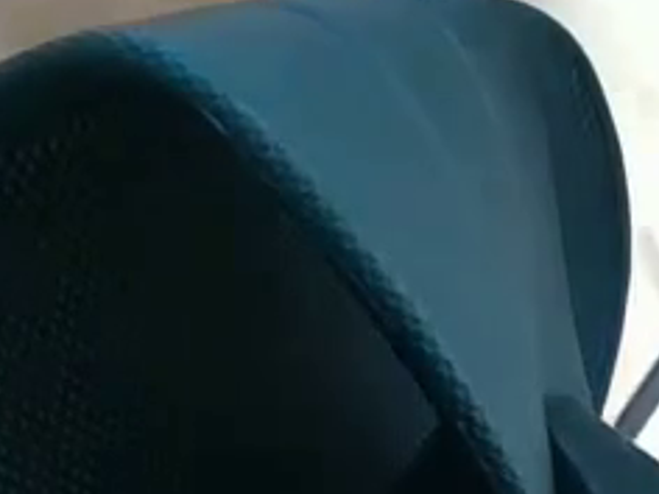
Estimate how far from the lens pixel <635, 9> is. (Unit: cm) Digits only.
28.2
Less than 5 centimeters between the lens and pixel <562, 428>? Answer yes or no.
no
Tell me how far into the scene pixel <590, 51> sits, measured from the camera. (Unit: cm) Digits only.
27.2
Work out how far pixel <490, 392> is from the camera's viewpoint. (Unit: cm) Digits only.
7.7
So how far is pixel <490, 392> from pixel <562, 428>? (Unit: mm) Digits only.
17
